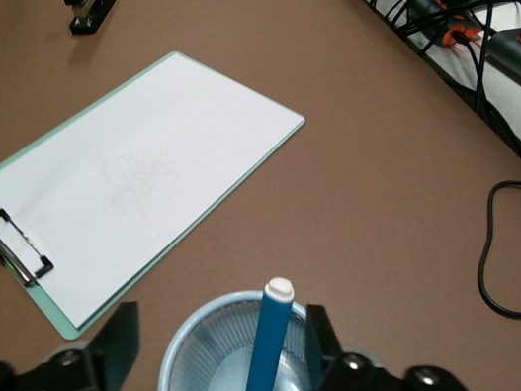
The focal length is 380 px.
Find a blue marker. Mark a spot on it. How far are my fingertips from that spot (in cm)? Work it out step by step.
Where the fingertips would meet: at (224, 321), depth ≈ 16.4 cm
Blue marker: at (262, 358), depth ≈ 19.6 cm
Ahead = object depth − fingertip depth = 19.6 − 16.4 = 3.2 cm
Right of the fingertips ≈ 1.7 cm
Down from the fingertips ≈ 3.1 cm
Distance = √(ahead² + right² + down²) = √(3.2² + 1.7² + 3.1²) = 4.8 cm
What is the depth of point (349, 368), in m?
0.108
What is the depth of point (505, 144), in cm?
39.7
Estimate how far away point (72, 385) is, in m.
0.101
